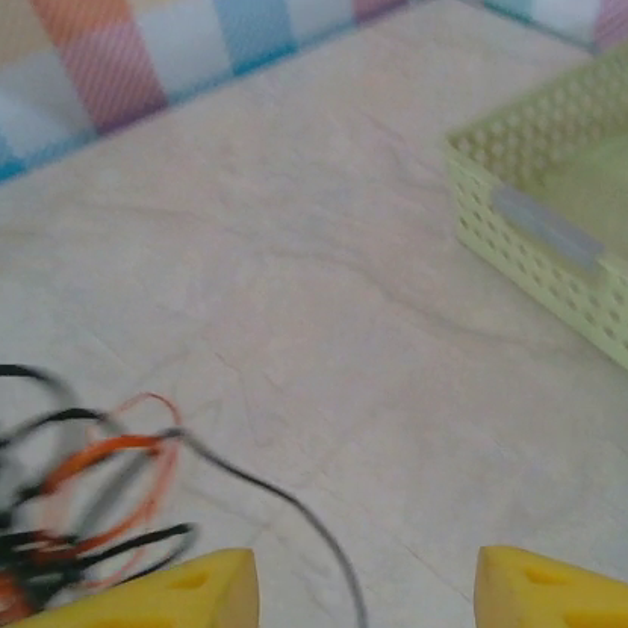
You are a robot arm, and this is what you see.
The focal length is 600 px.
Which lateral side of the fingertips, as seen in the photo, is the blurred knot on?
Answer:
left
To get the green basket near (x=590, y=292) to the blurred knot, which way does it have to go in the frame: down or up?
Answer:
down
Will moving the gripper forward by 360 mm undershoot the green basket near (x=590, y=292) at the fingertips? Yes or no?
Answer:
No.
In the picture, is the blurred knot further left or further right than the green basket near (x=590, y=292)?
Answer:
left
Is it true that advancing the gripper 520 mm would make its fingertips overshoot the blurred knot? Yes or no?
Answer:
Yes.
